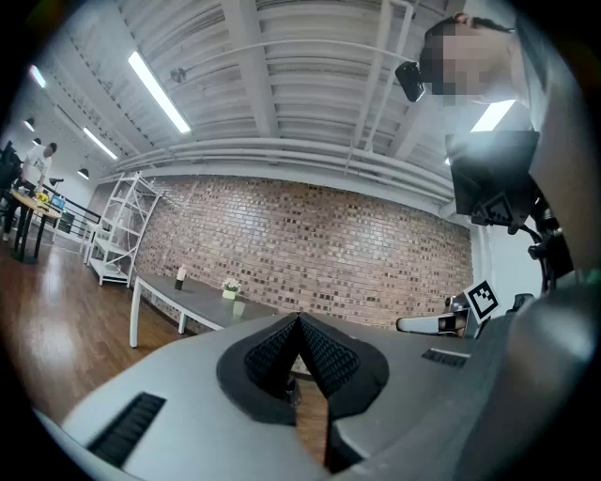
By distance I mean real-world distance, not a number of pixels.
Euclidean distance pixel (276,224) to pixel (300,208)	0.36 m.
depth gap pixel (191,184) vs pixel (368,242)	0.43 m.
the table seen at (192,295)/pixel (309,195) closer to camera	The table seen at (192,295).
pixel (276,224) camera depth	1.74 m.
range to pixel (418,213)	1.72 m.
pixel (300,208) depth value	1.79 m.
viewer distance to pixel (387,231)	1.65 m.
